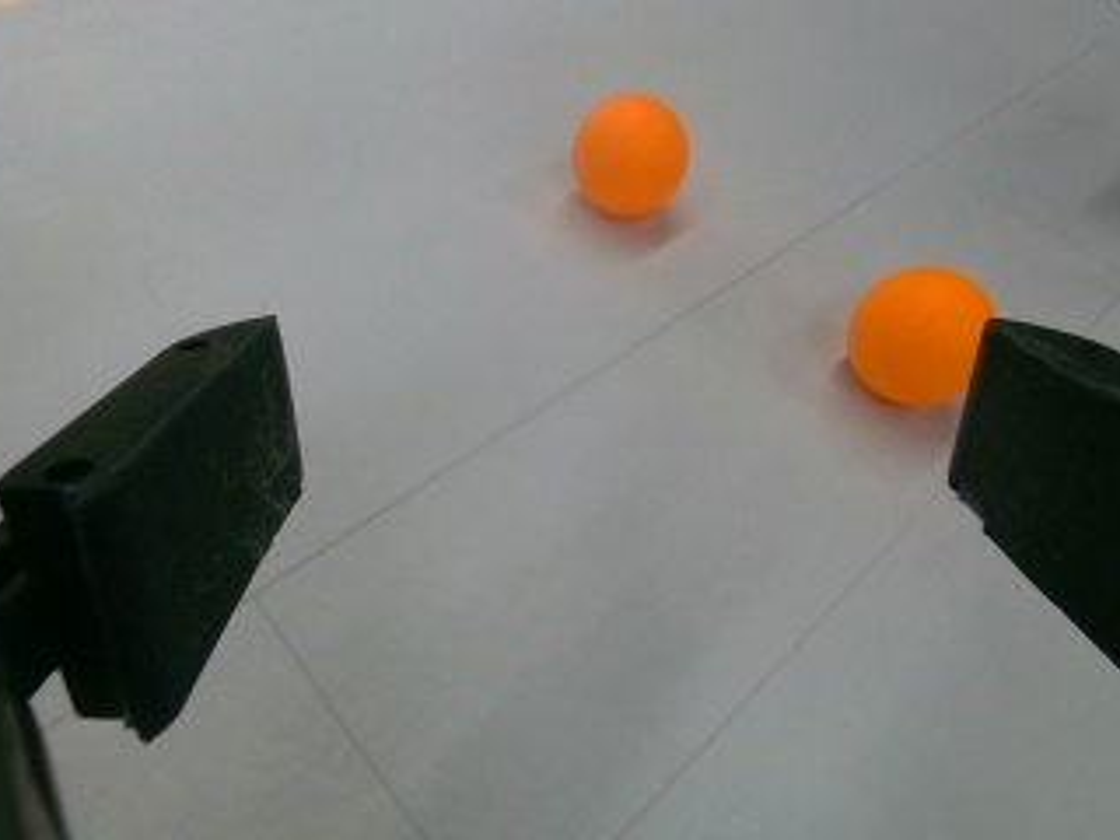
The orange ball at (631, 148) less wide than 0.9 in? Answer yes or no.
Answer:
No
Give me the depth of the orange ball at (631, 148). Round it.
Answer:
0.24 m
